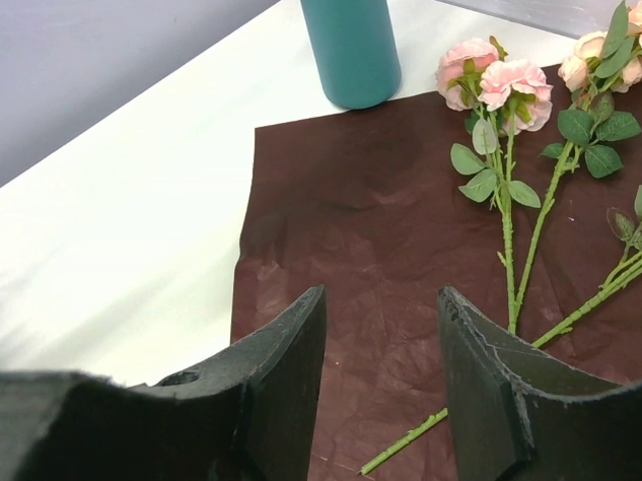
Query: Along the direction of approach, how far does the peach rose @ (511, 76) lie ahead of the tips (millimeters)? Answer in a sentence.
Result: The fingertips would draw level with the peach rose @ (511, 76) after a forward move of 320 millimeters.
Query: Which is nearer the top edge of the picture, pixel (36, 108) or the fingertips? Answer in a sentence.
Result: Pixel (36, 108) is closer to the top edge than the fingertips.
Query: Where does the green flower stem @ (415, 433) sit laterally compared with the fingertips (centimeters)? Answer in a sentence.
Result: The left/right gap between the gripper fingers and the green flower stem @ (415, 433) measures 2.3 centimeters right.
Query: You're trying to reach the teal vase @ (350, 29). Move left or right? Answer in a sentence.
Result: With respect to the fingers, the teal vase @ (350, 29) is located on the left.
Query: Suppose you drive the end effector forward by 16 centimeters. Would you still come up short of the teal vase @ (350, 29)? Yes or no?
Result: yes
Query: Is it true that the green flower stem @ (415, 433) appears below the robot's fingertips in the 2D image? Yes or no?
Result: Yes.
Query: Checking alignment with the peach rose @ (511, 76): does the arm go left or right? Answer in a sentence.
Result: To grasp the peach rose @ (511, 76), the jaws have to slide right.
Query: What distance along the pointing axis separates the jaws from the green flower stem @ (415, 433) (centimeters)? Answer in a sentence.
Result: The forward distance from the fingertips along the tool axis to the green flower stem @ (415, 433) is 1.1 centimeters.
